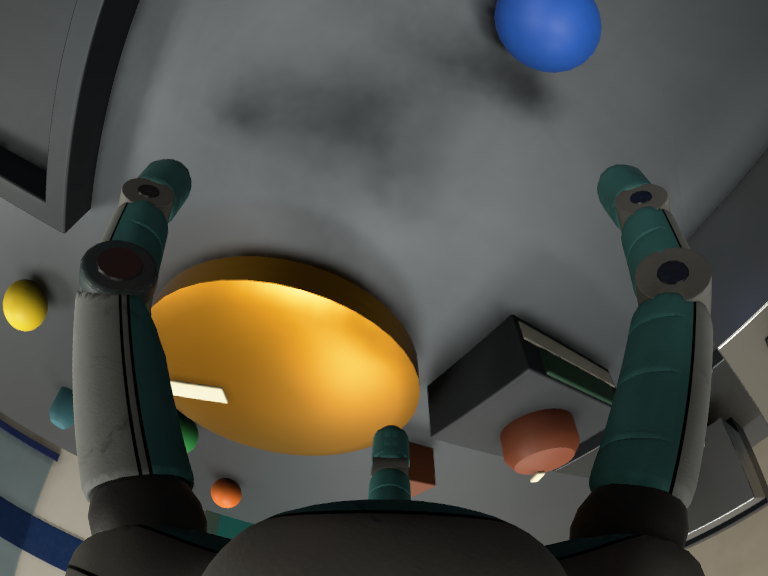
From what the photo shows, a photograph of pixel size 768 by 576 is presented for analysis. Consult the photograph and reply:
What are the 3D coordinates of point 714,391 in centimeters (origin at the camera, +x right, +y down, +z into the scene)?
(42.3, 13.2, 35.1)

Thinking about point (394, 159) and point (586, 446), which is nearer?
point (394, 159)

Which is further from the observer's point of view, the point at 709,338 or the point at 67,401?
the point at 67,401

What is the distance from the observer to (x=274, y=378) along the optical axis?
27.6 cm

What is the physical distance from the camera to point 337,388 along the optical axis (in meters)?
0.283

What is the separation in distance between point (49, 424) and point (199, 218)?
62.8cm

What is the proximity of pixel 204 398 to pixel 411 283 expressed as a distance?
0.200m

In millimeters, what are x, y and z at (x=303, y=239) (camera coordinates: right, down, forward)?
(-52, -31, 242)

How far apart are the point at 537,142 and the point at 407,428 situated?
12.32 inches

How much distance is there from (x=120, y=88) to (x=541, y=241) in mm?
284

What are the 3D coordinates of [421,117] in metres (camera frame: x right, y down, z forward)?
(0.020, -0.091, 0.191)

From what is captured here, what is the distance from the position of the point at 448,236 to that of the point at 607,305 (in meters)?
0.154

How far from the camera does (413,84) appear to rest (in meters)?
0.179

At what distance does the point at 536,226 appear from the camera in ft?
0.764

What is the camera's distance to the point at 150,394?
64 millimetres

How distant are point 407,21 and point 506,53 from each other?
0.053 meters

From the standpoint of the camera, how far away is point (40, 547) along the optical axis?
3.736ft

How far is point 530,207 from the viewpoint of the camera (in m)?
0.224

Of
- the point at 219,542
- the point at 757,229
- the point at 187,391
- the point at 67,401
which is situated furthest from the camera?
the point at 67,401

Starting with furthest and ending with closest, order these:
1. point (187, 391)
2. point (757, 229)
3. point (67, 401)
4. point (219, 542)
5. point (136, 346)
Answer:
point (67, 401), point (187, 391), point (757, 229), point (136, 346), point (219, 542)

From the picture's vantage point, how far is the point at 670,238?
8.6 centimetres

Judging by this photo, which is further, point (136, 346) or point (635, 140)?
point (635, 140)

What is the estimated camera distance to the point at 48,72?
0.146 meters
